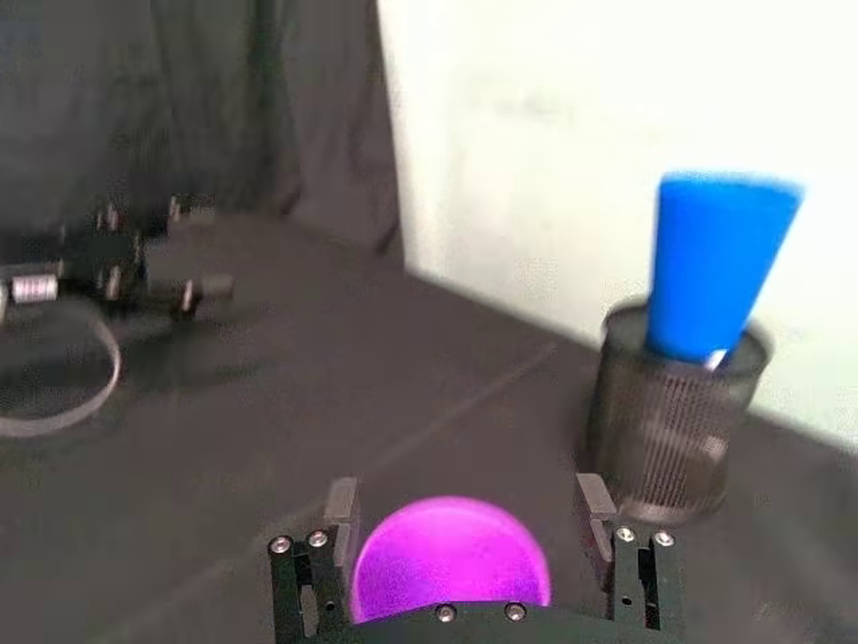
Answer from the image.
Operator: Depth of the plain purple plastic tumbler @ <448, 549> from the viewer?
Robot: 20.2 cm
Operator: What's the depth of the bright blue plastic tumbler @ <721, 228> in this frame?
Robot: 23.1 cm
